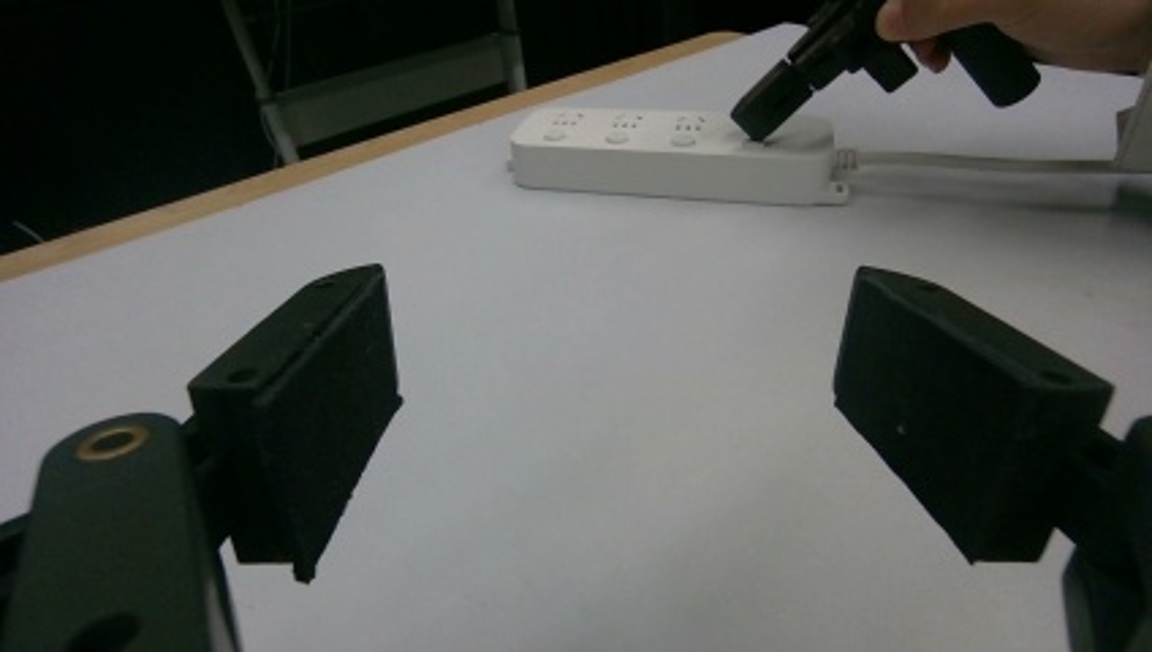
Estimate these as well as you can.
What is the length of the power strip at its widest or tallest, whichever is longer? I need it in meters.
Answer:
0.199 m.
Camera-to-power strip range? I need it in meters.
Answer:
0.361 m.
